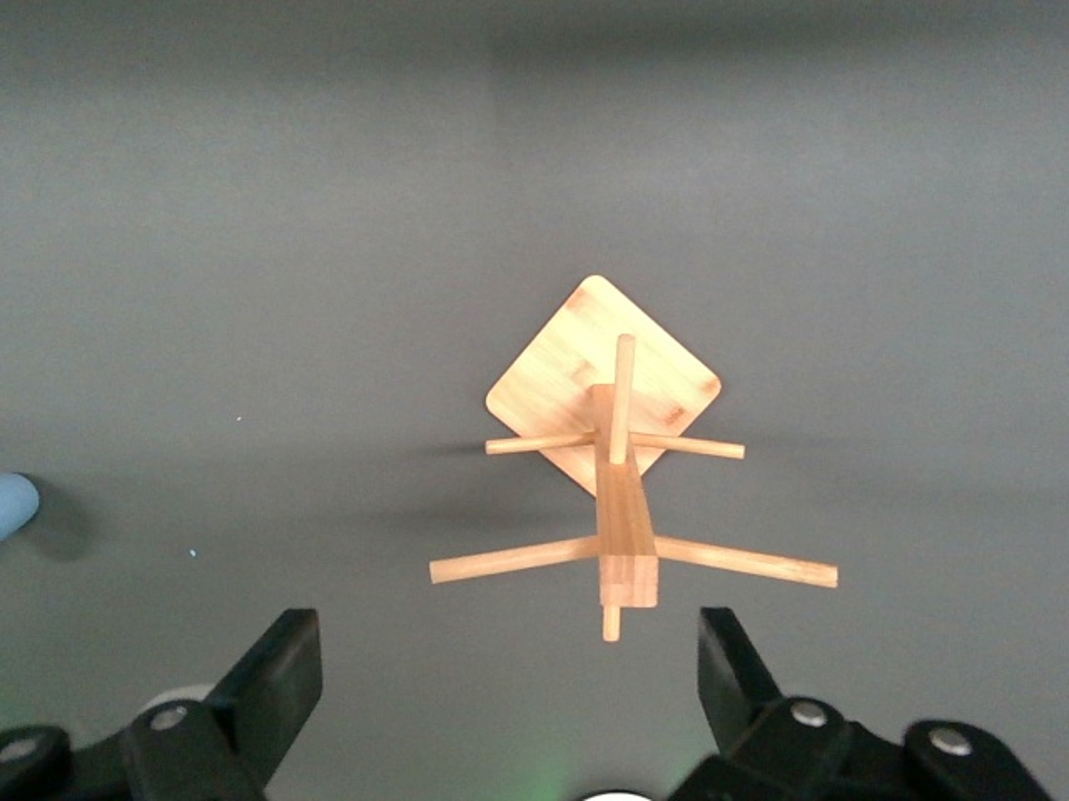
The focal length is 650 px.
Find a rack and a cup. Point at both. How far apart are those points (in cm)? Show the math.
Rack: at (622, 483), depth ≈ 35.8 cm
Cup: at (15, 501), depth ≈ 63.5 cm
Gap across the image ≈ 56.7 cm
Depth gap = 63.5 − 35.8 = 27.7 cm
Straight-line distance = √(gap across the image² + depth gap²) = √(56.7² + 27.7²) = 63.1 cm
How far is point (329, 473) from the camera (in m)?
0.644
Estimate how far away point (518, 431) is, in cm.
61.5
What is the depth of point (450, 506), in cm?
64.4
